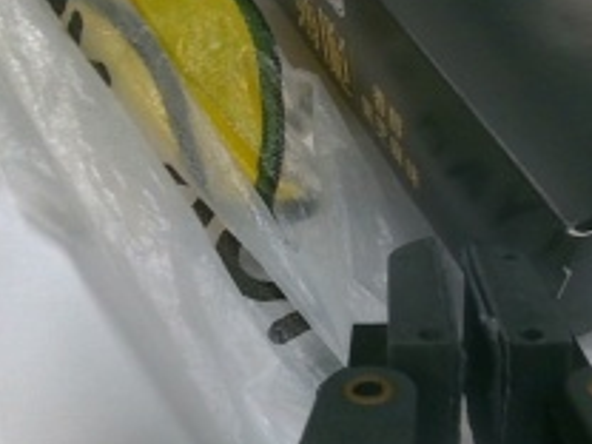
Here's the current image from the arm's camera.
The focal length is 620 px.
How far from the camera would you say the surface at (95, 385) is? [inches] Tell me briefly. The surface at (95, 385) sits 6.1 inches from the camera.
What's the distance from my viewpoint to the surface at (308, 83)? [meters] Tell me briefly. Seen from the camera, the surface at (308, 83) lies at a depth of 0.200 meters.
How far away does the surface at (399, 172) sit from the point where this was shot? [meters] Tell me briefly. The distance from the camera to the surface at (399, 172) is 0.170 meters.
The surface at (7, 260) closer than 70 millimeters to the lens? No.
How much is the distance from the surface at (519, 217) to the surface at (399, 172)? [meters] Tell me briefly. The distance of the surface at (519, 217) from the surface at (399, 172) is about 0.074 meters.
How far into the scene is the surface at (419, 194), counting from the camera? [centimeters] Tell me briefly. Along the camera's viewing axis, the surface at (419, 194) is 16.3 centimeters out.
